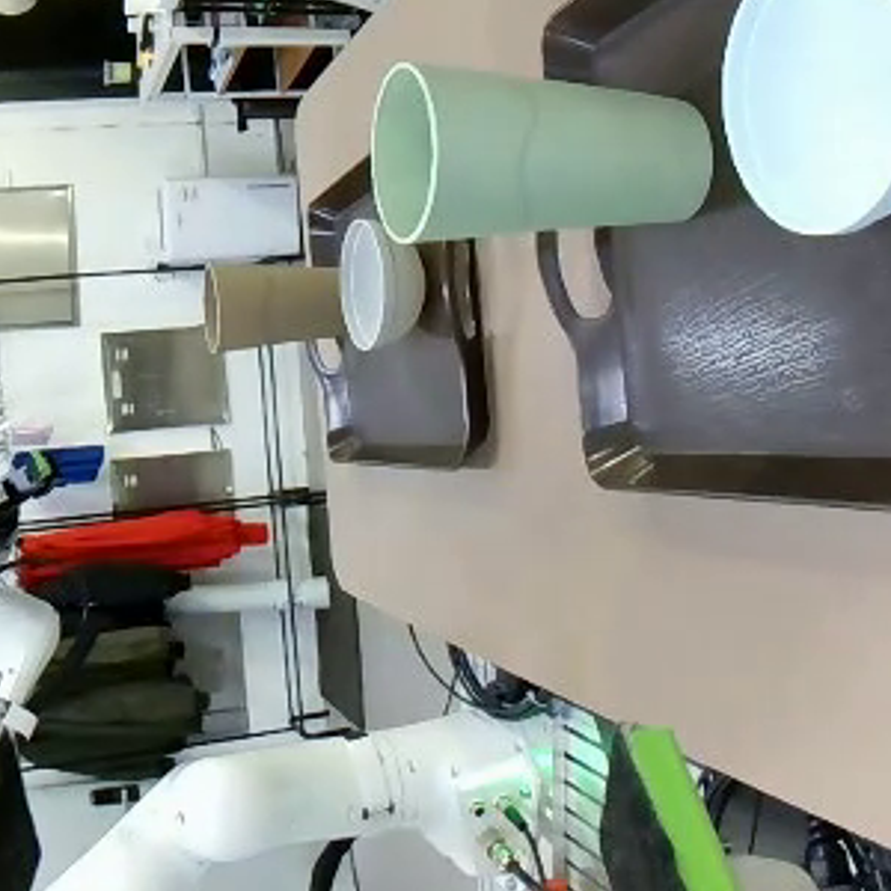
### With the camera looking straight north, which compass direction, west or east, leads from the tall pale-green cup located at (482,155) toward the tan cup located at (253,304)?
west

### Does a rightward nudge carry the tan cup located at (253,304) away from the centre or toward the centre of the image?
toward the centre

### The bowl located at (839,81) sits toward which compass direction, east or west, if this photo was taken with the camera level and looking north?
east

